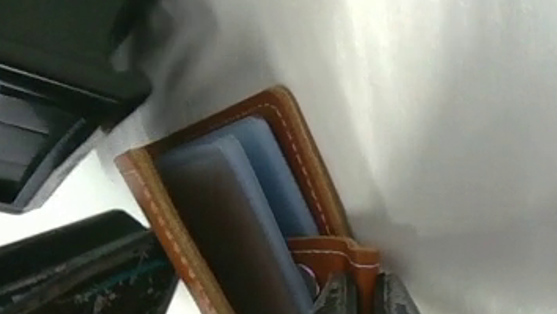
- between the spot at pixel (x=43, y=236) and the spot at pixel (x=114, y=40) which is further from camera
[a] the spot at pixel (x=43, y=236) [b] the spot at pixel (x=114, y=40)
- a
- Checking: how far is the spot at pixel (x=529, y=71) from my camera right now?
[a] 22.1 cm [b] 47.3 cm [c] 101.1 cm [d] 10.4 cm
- d
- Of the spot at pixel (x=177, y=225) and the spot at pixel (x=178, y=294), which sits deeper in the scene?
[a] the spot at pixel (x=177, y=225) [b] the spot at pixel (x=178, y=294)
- b
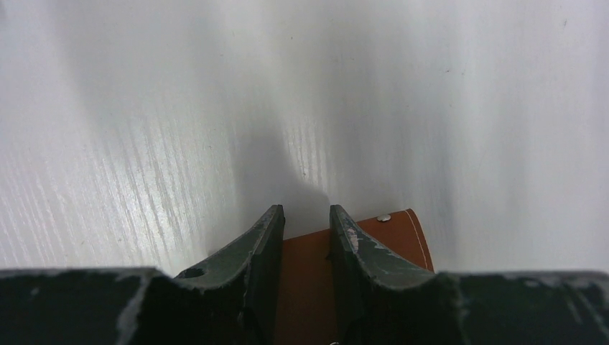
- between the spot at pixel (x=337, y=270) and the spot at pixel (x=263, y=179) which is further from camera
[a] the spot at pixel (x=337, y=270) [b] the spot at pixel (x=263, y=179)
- b
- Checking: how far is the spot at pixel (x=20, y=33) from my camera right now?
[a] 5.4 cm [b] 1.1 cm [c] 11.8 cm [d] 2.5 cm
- c
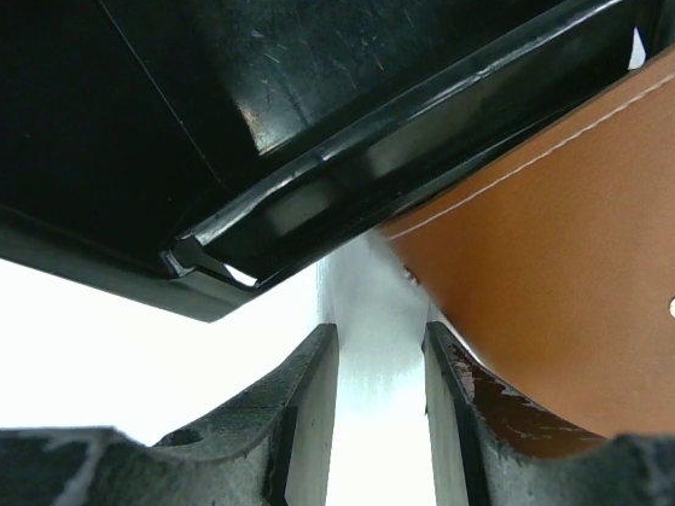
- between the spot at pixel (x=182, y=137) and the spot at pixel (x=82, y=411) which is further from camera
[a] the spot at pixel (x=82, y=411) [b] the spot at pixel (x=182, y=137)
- a
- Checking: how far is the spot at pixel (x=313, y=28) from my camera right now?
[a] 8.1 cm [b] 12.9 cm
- b
